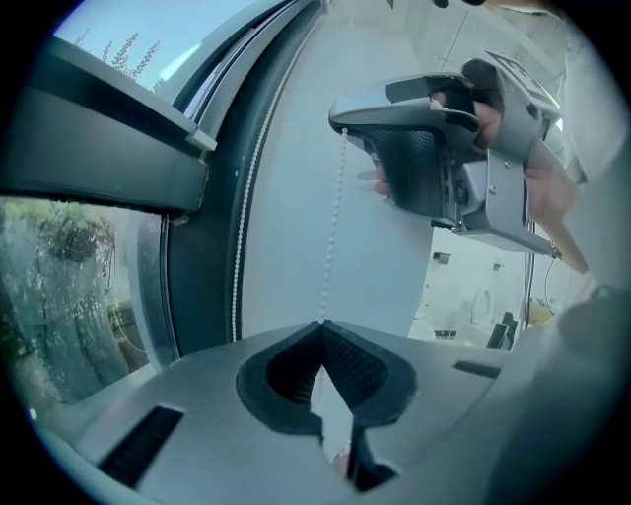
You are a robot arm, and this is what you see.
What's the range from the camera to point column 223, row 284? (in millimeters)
Approx. 159 millimeters
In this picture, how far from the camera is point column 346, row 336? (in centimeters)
Approx. 7.9 centimeters
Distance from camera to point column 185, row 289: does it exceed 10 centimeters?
Yes
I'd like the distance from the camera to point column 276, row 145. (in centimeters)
Approx. 17.2 centimeters
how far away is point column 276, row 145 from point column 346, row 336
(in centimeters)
Approx. 22.5 centimeters
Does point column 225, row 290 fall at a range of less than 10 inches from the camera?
Yes
